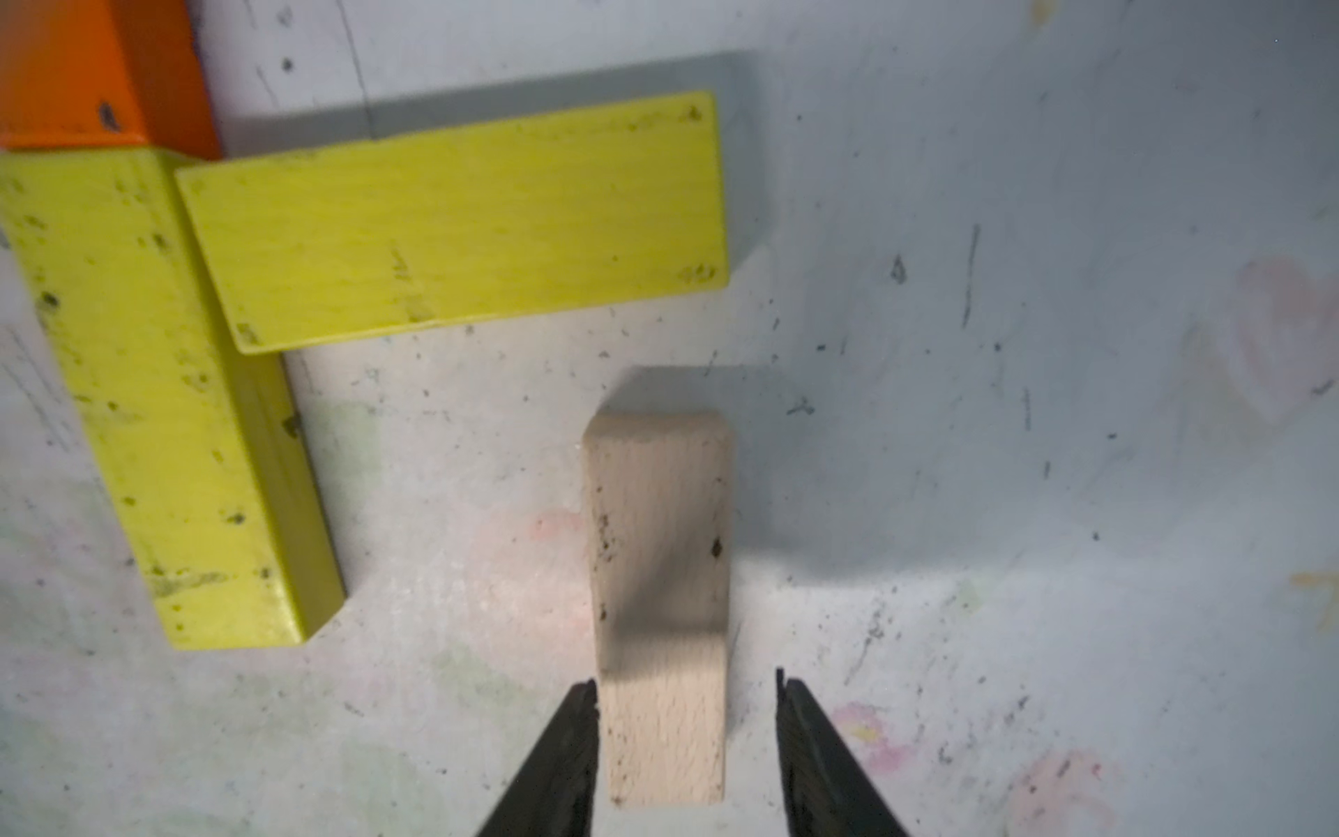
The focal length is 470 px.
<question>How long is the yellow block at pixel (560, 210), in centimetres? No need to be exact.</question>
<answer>9 cm</answer>
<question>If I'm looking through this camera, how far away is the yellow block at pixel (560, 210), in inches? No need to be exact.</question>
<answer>3 in</answer>
